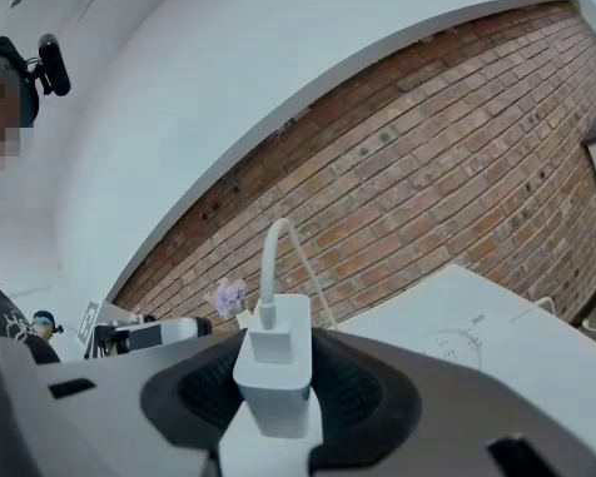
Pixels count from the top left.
the white charger at (274, 358) depth value ... 3.5 inches
pixel (314, 219) z-depth ... 25.3 inches
estimated depth of pixel (203, 313) ... 32.5 inches
lens-to-pixel (292, 169) distance ... 25.5 inches
farther from viewpoint pixel (334, 219) vs pixel (224, 251) ... Pixel (224, 251)
